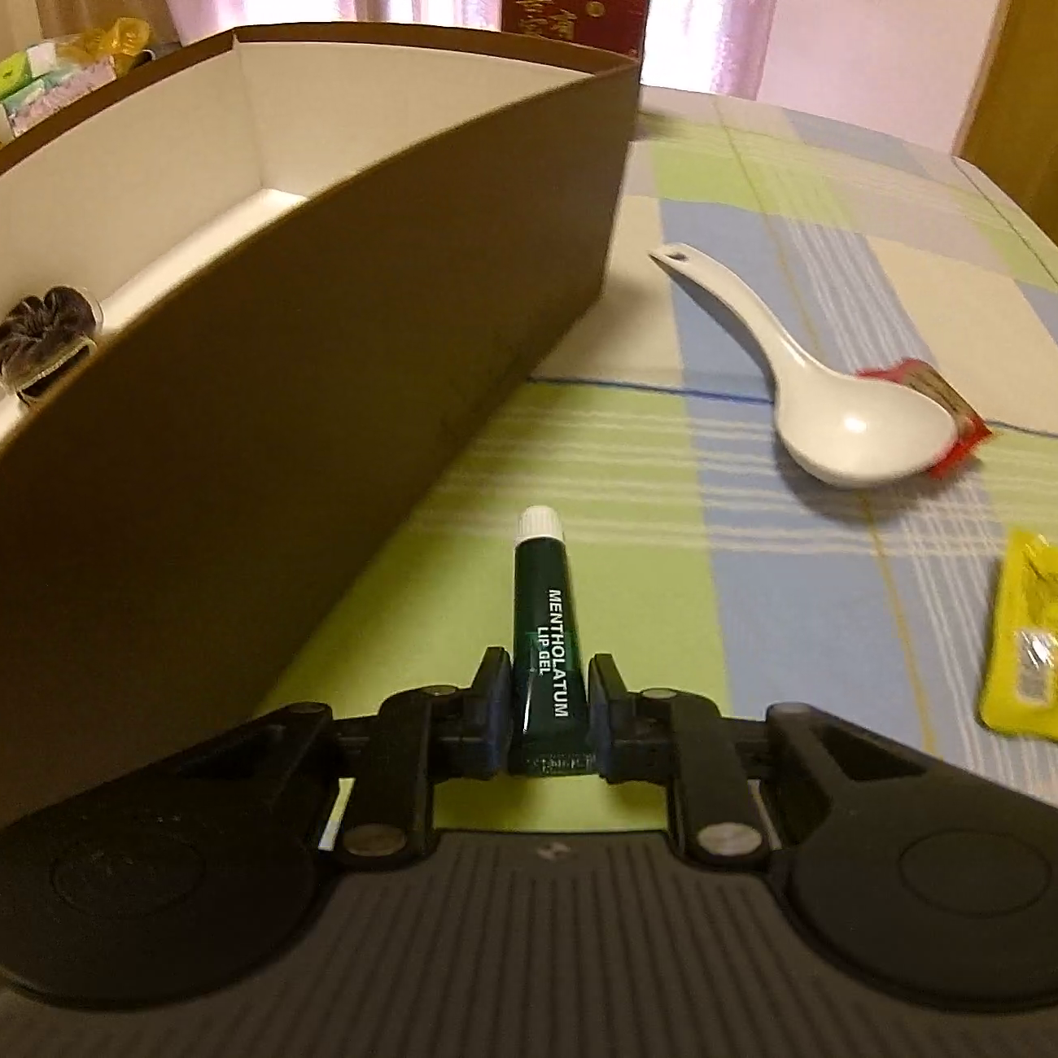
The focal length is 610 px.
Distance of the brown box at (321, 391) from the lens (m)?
Roughly 0.124 m from the viewpoint.
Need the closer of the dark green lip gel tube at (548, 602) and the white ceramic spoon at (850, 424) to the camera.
Should be the dark green lip gel tube.
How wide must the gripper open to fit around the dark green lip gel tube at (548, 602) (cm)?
1.6 cm or so.
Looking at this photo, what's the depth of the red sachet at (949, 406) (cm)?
Around 21.3 cm.
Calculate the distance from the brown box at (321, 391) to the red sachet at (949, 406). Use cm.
Approximately 23.6 cm.
